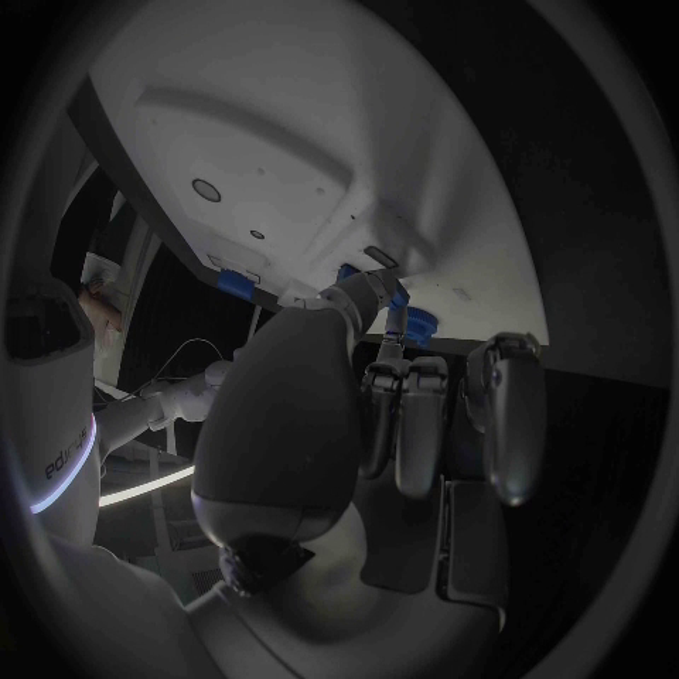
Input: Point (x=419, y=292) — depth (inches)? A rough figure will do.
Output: 7in, roughly.
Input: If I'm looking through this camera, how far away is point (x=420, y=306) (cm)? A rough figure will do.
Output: About 19cm.
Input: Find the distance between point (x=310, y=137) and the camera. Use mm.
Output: Estimated at 64mm.
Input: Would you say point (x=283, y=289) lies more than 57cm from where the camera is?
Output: nope
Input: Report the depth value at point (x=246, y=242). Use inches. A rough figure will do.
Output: About 7in.
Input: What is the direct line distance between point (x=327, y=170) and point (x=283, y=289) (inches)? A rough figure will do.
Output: Around 10in.
